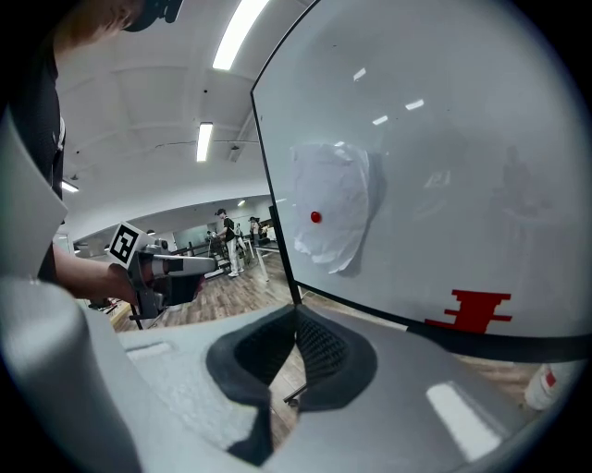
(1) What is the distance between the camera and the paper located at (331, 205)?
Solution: 314 mm
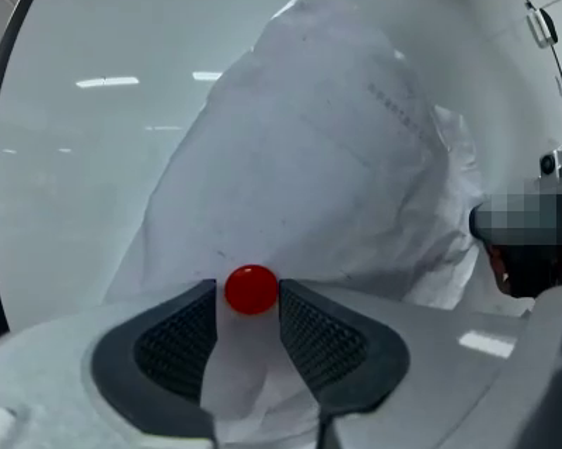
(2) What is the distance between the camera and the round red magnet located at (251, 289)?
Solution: 127 mm
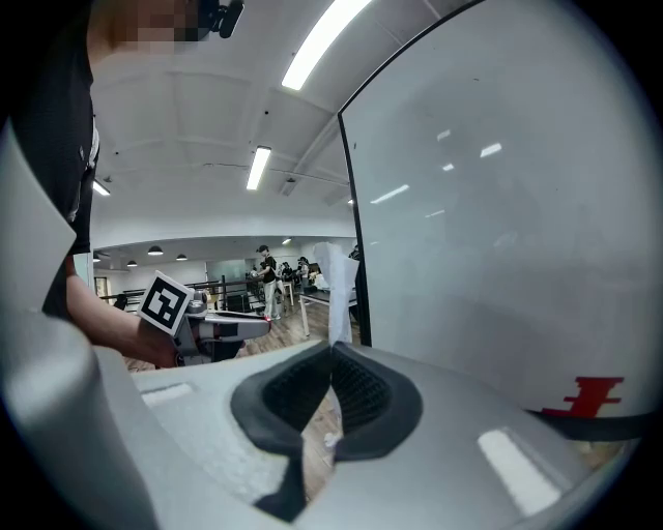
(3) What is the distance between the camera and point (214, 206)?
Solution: 3246 mm
